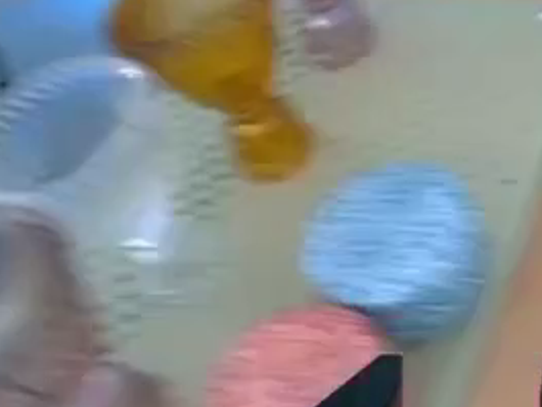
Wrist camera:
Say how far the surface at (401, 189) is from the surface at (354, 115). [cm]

10.2 centimetres

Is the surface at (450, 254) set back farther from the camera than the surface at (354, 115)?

no

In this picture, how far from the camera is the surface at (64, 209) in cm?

22.0 centimetres

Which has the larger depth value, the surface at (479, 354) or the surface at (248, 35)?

the surface at (248, 35)

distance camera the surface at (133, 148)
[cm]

22.7 centimetres

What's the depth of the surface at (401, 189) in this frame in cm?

23.6 centimetres

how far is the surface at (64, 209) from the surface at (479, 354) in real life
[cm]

15.0 centimetres

